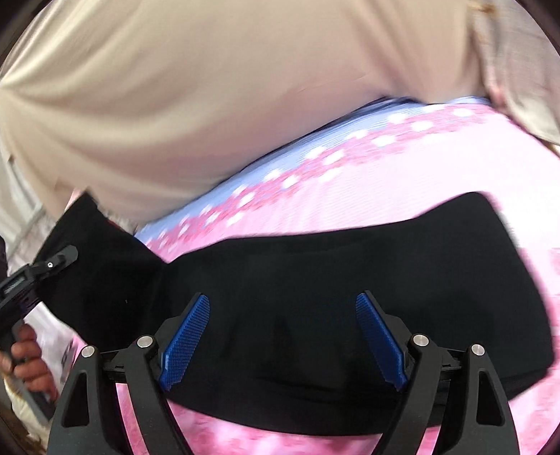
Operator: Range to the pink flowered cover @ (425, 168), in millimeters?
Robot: ~256 millimeters
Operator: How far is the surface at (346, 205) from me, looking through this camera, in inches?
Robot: ~11.4 inches
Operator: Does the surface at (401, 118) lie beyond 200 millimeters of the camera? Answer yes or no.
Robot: yes
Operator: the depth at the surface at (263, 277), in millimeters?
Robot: ~253 millimeters
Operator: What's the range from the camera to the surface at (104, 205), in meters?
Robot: ~0.647 meters
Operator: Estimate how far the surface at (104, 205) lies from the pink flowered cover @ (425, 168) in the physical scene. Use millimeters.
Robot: ~952 millimeters
